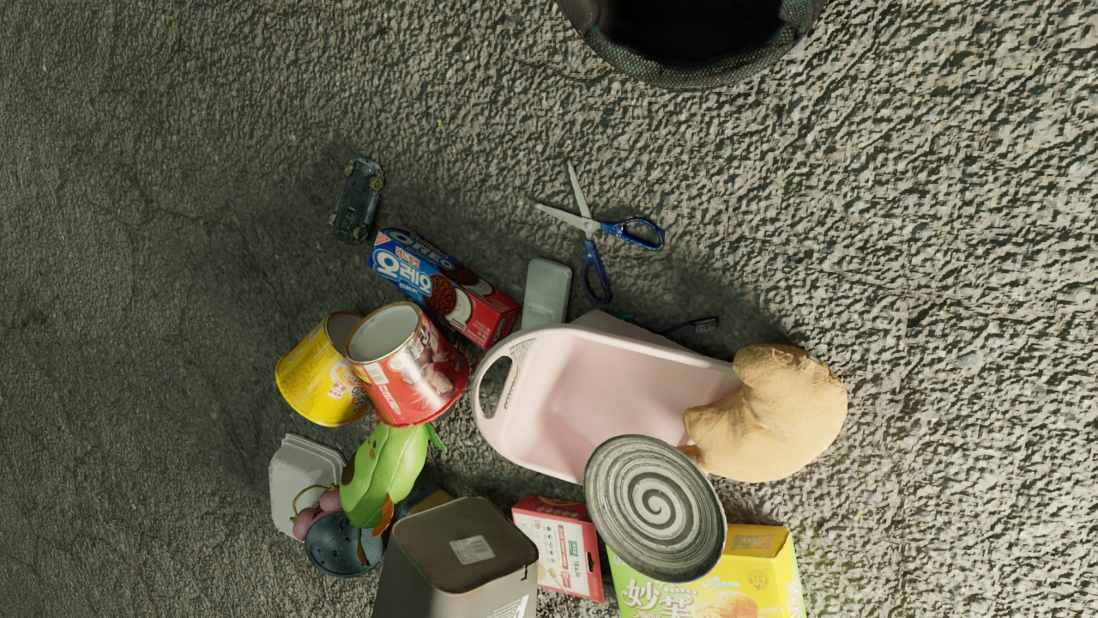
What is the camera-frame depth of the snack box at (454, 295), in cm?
100.4
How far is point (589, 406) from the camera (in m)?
0.81
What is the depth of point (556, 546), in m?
1.00
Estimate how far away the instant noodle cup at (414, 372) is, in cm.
99.3
